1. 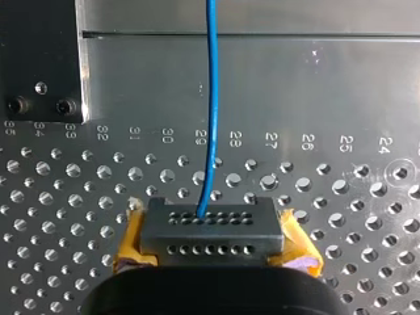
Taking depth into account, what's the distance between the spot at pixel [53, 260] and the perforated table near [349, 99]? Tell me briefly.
About 8 in.

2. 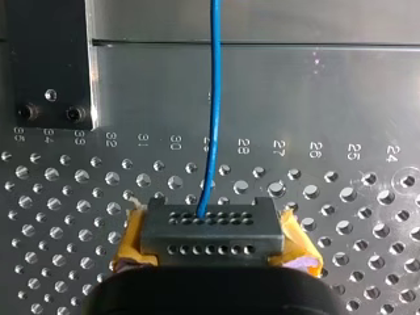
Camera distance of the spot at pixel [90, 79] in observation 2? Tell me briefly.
9 in.

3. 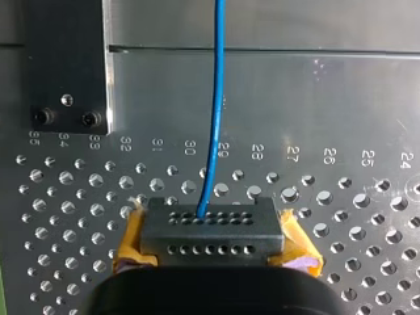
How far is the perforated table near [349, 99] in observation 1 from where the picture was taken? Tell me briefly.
Somewhere near 8 in.

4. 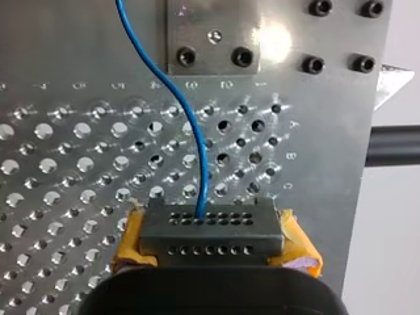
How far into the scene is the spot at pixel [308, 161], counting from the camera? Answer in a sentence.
It's about 10 in away.

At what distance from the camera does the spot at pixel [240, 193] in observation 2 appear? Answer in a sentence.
The depth is 9 in.

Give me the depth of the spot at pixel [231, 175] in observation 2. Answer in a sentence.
That's 9 in.

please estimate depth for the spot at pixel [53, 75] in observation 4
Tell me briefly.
Depth: 8 in.

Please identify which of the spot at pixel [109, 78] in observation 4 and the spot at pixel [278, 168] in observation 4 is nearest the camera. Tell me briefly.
The spot at pixel [109, 78] in observation 4, I think.

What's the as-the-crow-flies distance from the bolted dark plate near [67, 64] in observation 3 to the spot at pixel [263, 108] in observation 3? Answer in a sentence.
That's roughly 5 in.

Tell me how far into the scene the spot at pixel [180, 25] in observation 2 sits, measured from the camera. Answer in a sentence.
It's 9 in away.

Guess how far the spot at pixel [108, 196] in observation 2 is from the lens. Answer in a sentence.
Its depth is about 10 in.

